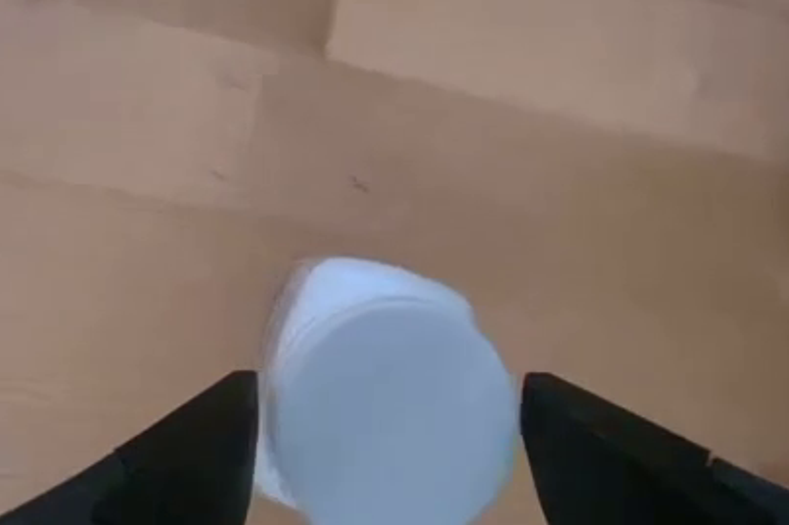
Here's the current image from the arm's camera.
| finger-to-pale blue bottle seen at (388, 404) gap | 12 millimeters. |
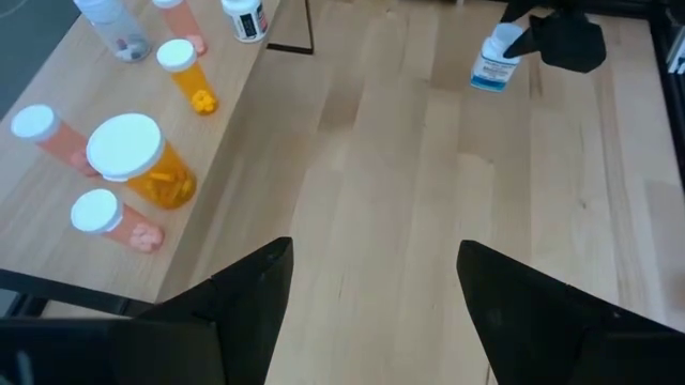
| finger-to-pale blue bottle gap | 416 millimeters. |
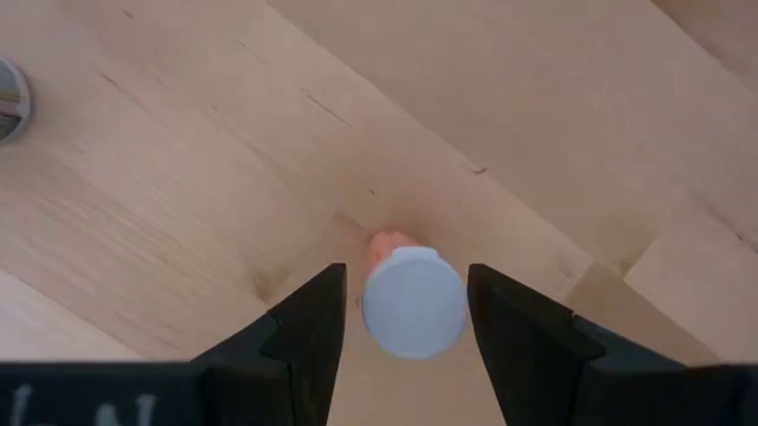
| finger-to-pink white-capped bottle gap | 14 millimeters. |
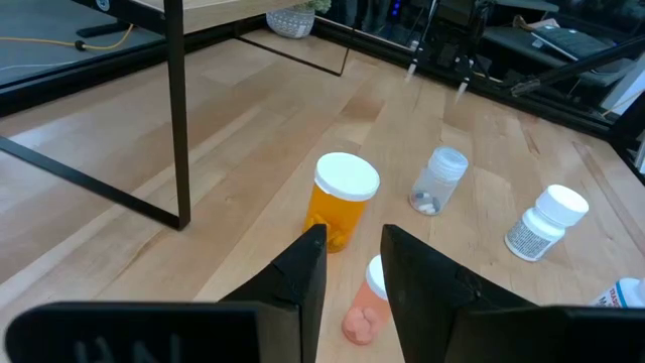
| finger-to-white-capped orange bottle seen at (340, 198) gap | 108 millimeters. |
